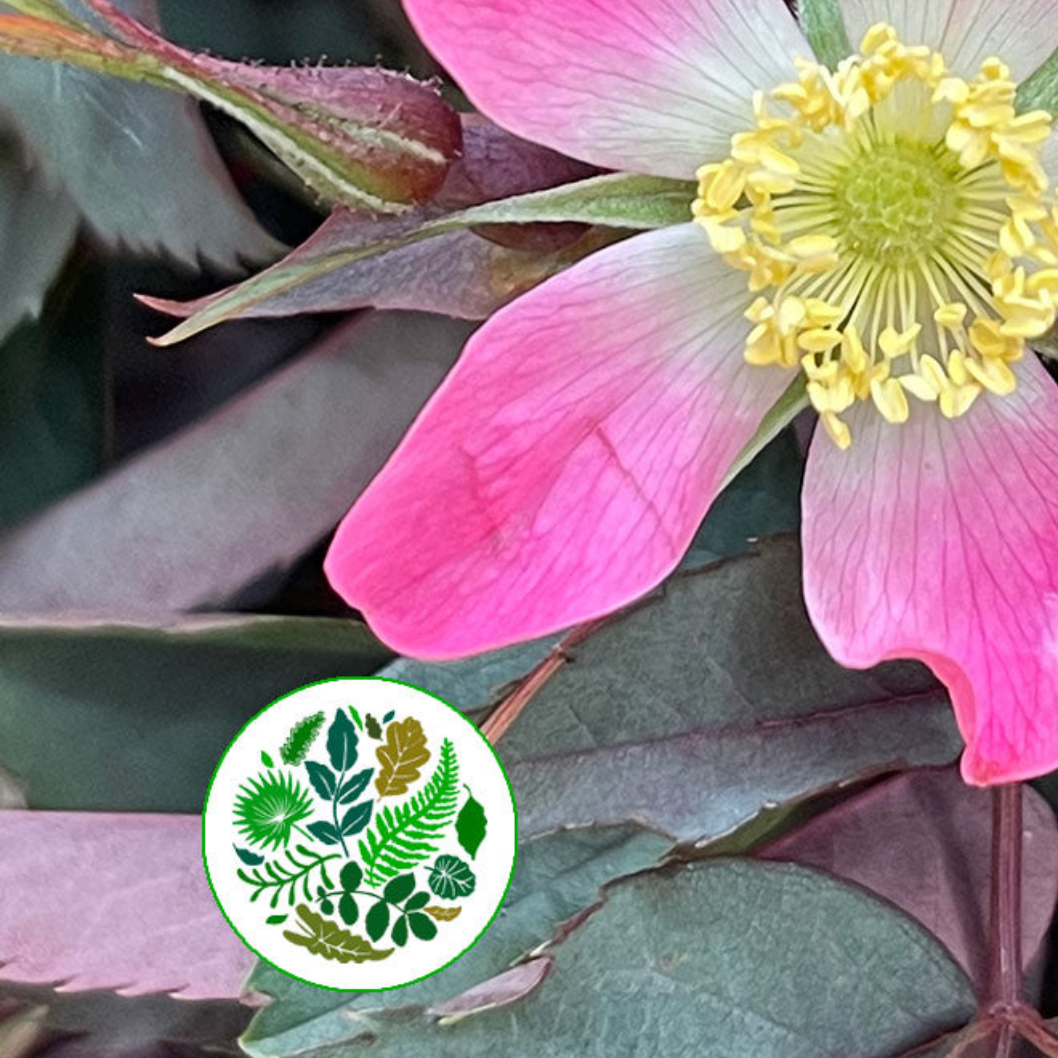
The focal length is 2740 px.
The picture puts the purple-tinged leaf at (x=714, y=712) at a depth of 8.2cm.
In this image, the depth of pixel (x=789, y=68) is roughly 8.1cm.
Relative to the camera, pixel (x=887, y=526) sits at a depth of 7.9cm.
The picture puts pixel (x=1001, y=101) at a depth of 7.9cm.
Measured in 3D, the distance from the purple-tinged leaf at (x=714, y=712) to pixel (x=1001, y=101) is 2.0cm.
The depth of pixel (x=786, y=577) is 8.4cm.
